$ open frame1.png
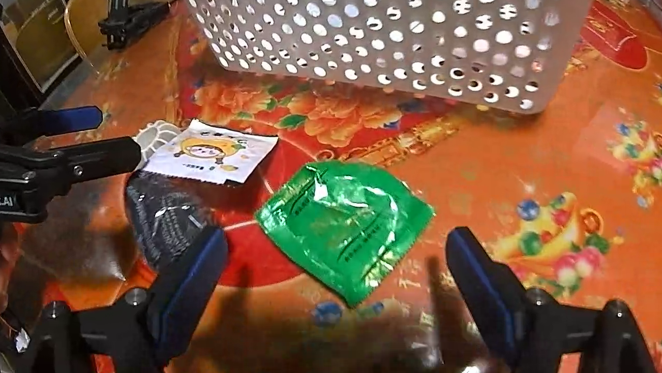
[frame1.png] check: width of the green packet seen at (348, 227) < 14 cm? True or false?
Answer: True
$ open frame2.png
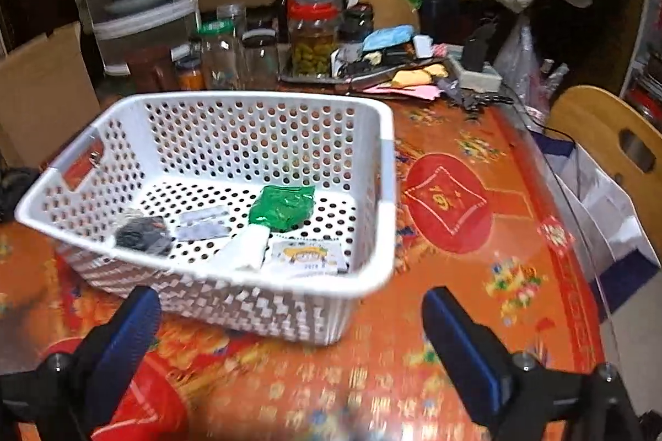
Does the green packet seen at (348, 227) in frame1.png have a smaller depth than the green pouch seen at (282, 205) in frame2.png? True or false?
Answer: True
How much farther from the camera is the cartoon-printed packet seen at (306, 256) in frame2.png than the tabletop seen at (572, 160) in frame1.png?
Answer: 13.6 cm
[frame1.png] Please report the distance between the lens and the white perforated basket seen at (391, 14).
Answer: 15.5 cm
